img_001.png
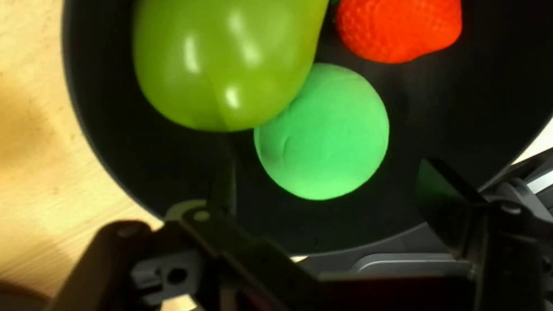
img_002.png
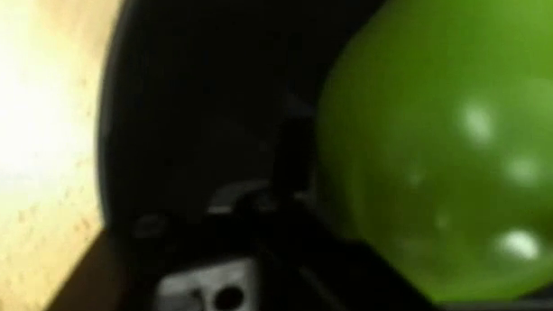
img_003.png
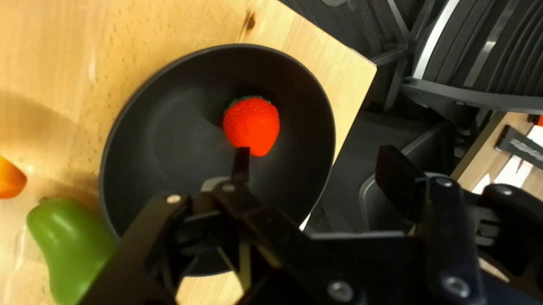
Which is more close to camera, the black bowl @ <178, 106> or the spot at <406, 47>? the black bowl @ <178, 106>
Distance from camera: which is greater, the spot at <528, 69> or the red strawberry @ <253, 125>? the spot at <528, 69>
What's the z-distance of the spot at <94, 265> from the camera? 198 mm
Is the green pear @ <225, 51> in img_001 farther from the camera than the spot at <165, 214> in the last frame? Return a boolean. true
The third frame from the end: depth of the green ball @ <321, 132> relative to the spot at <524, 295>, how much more 81 mm
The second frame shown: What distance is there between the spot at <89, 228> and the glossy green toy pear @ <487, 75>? 129 mm
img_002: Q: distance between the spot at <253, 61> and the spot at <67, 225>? 89 mm
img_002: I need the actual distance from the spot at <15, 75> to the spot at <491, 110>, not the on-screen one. 121 mm
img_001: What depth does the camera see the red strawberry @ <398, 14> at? 146 mm
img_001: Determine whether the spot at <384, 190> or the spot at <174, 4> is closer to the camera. the spot at <174, 4>
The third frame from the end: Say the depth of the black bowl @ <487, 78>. 179 mm
